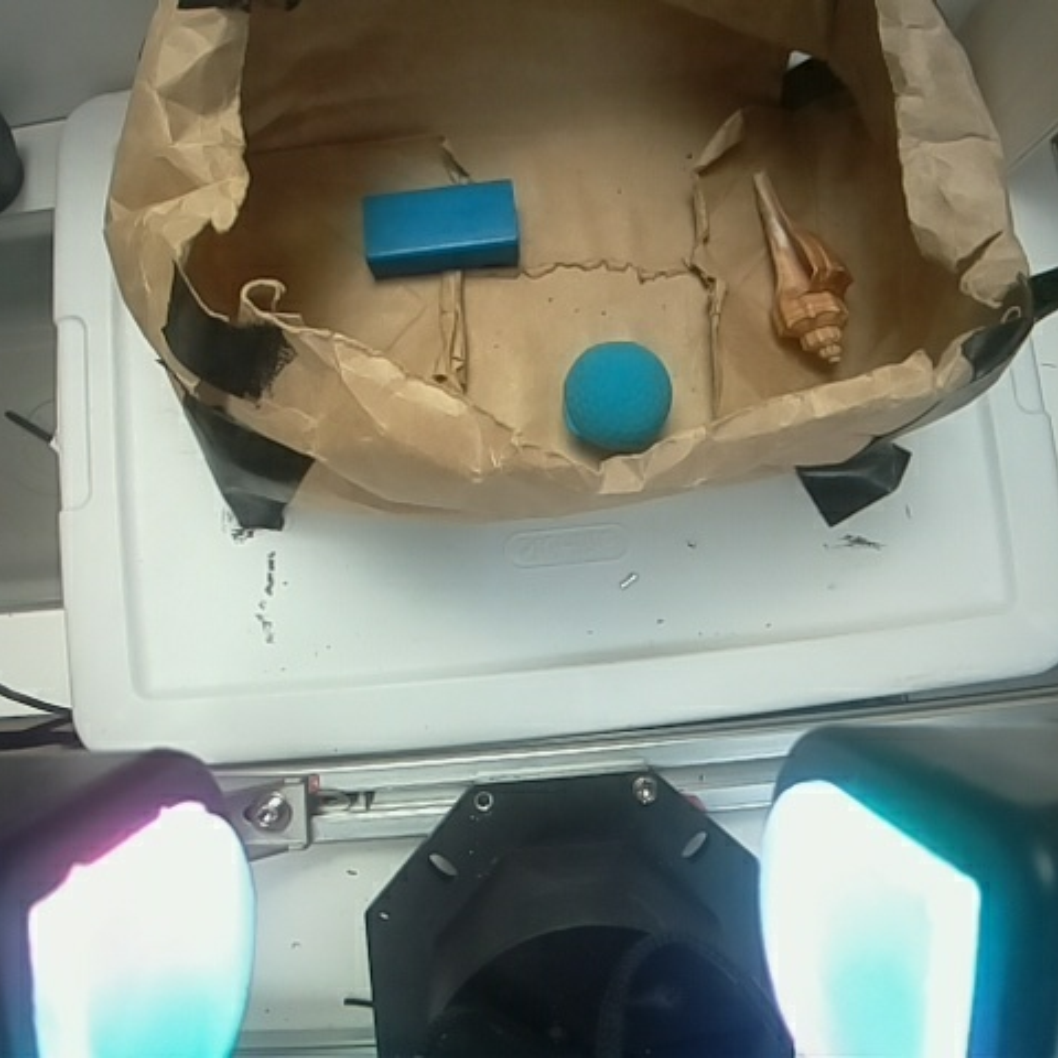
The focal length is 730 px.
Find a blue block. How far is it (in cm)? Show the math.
Pixel: (461, 225)
Edges: (363, 236), (517, 222)
Size in pixels = √((517 − 363)² + (236 − 222)²) = 155 px
Real size ≈ 6.1 cm
Depth = focal length × real size / size in pixels = 730 × 6.1 / 155 = 28.7 cm
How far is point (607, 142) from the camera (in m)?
0.30
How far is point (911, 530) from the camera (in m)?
0.28
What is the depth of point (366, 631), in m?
0.29
